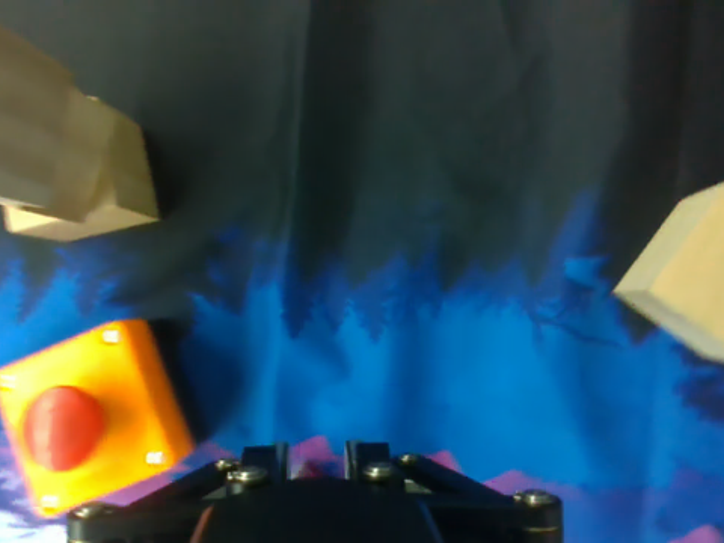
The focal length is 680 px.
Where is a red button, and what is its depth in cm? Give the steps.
Pixel: (67, 415)
Edge pixels: (41, 463), (83, 392)
Apparent span = sqrt((83 - 41)**2 + (463 - 392)**2) = 82 px
True span ~ 3.7 cm
Distance from the camera = focal length * true span / apparent span = 680 * 3.7 / 82 = 30.7 cm
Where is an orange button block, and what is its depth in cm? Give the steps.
Pixel: (97, 429)
Edge pixels: (62, 342), (119, 489)
Apparent span = sqrt((119 - 62)**2 + (489 - 342)**2) = 158 px
True span ~ 7.8 cm
Distance from the camera = focal length * true span / apparent span = 680 * 7.8 / 158 = 33.6 cm
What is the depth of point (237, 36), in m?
0.41
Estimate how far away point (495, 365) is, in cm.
37.8
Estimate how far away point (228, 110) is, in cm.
40.5
